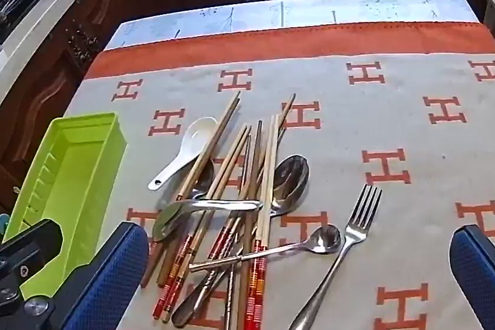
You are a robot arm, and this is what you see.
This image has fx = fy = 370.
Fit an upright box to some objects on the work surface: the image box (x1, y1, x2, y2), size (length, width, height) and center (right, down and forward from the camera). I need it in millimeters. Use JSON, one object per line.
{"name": "white ceramic spoon", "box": [148, 117, 217, 191], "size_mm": [113, 29, 21], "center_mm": [-75, -13, 424]}

